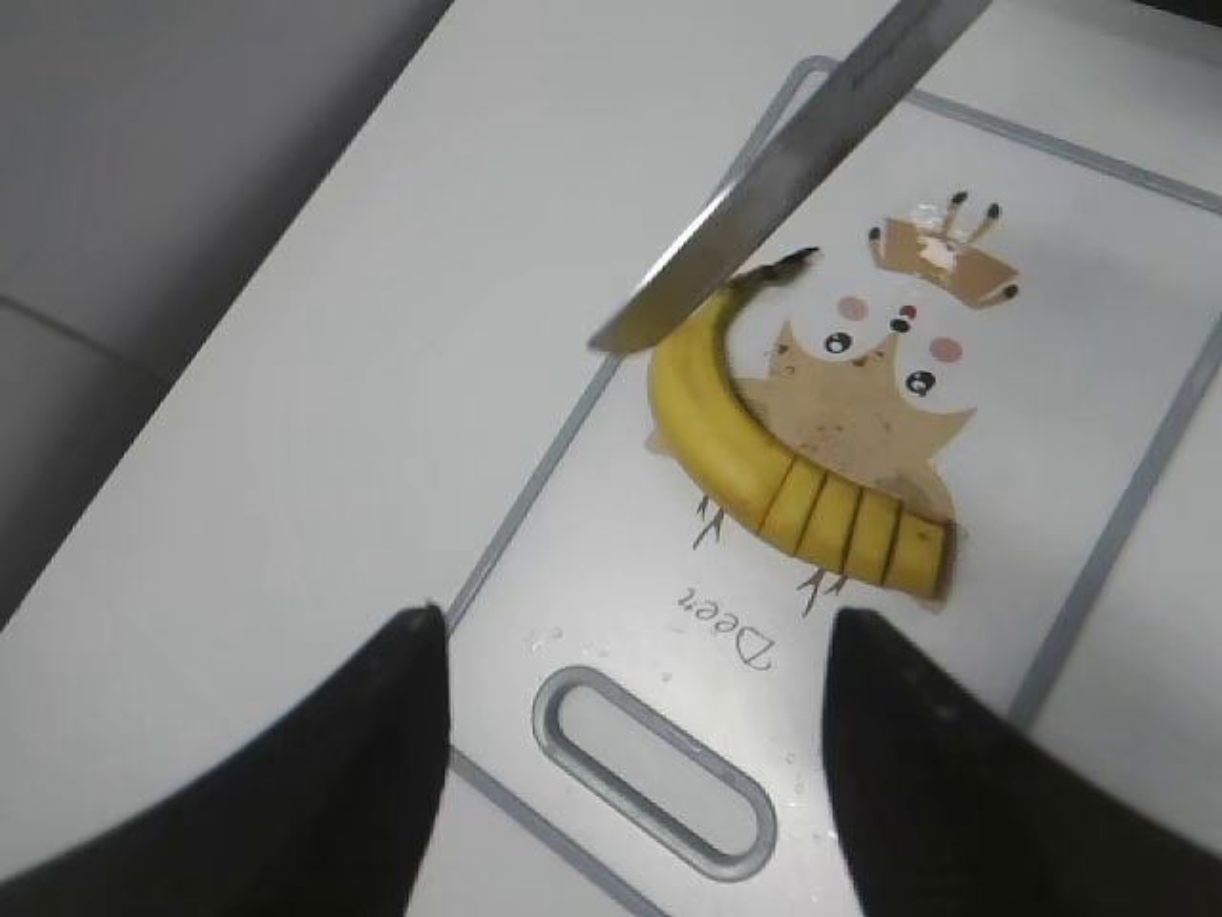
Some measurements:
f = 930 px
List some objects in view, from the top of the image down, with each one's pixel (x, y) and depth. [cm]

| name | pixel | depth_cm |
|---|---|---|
| white cutting board | [1068, 383] | 38.2 |
| yellow banana | [802, 509] | 36.6 |

